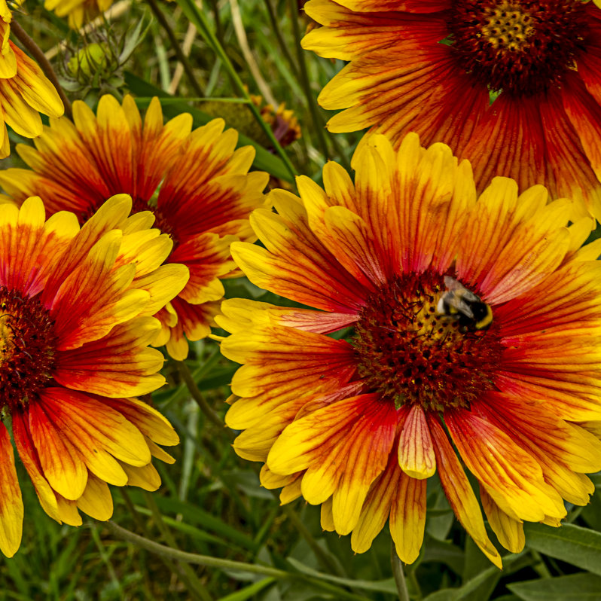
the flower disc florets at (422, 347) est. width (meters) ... 0.030
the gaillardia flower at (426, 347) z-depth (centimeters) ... 26.2
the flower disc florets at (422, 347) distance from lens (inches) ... 10.3
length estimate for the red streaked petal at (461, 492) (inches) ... 1.3
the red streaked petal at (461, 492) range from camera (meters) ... 0.245
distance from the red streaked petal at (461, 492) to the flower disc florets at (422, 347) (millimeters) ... 33
